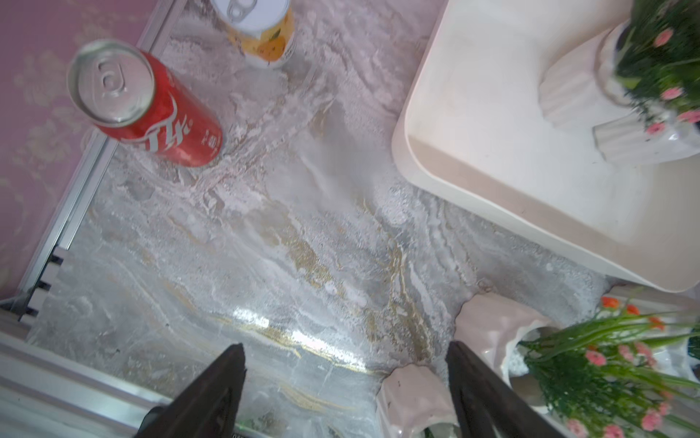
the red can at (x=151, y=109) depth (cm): 17.0
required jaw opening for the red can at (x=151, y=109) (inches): 2.3
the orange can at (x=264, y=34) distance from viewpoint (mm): 235
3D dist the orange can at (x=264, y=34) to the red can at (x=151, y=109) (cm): 12.7
